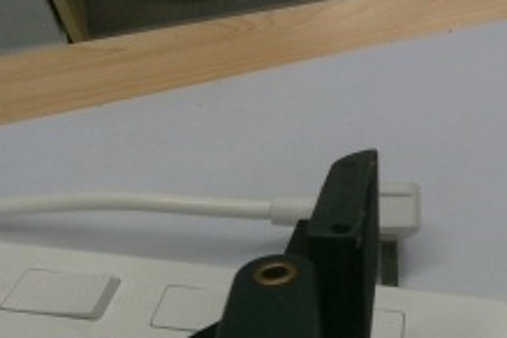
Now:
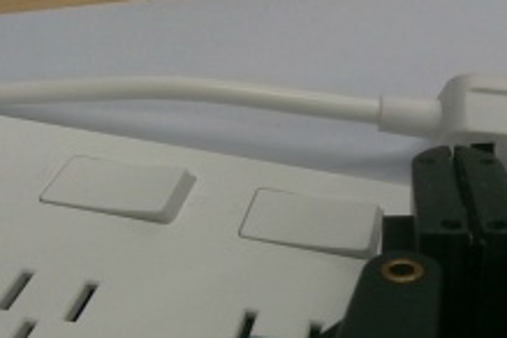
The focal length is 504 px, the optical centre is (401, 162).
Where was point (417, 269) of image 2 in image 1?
on the gripper
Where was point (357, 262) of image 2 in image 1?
out of view
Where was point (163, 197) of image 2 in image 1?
[94, 299]
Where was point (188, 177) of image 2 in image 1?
[114, 280]
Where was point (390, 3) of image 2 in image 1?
[306, 92]
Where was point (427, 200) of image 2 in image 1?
on the gripper
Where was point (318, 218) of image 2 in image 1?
[210, 308]
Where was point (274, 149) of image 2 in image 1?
[197, 237]
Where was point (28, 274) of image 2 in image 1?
out of view
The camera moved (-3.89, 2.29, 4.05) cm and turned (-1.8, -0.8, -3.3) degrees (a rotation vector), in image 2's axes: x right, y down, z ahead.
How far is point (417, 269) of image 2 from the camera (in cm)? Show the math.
Match in image 1: it moves with the camera, so can't triangulate
Depth by eye ≈ 7.0 cm
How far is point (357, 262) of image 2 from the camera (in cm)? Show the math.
Match in image 1: out of view, so can't triangulate
Depth by eye ≈ 10.5 cm
